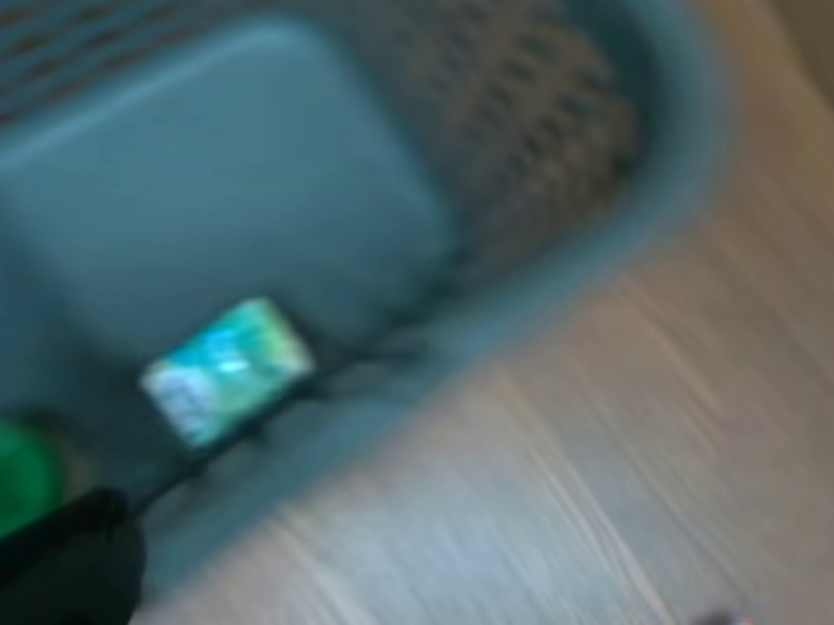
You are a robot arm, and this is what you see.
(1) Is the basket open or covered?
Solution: The basket is open at the top.
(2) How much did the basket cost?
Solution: I can't tell the basket's price from the photo.
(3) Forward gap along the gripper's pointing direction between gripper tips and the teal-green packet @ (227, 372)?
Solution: About 28.7cm, forward only.
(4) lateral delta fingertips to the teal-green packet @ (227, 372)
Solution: Around 15.9cm to the left.
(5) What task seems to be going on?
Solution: Moving items into or out of a basket
